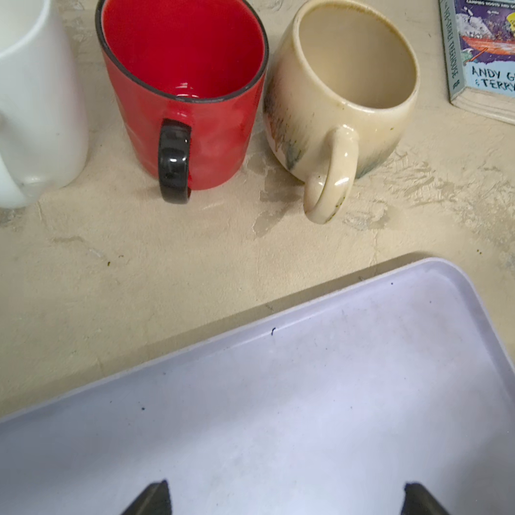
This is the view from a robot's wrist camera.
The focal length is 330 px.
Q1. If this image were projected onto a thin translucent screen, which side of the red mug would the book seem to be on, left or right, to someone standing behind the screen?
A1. Left

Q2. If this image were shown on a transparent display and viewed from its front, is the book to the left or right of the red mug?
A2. Right

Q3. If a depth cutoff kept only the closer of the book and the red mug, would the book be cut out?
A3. Yes

